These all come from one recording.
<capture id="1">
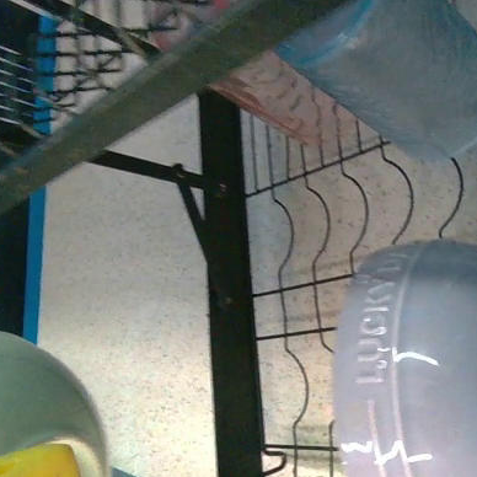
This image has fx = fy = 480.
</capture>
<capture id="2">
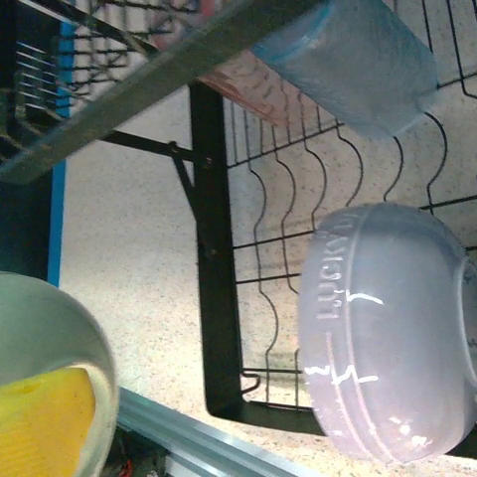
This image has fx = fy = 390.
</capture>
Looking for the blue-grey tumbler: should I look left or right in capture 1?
Right
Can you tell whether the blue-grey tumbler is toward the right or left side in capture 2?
Right
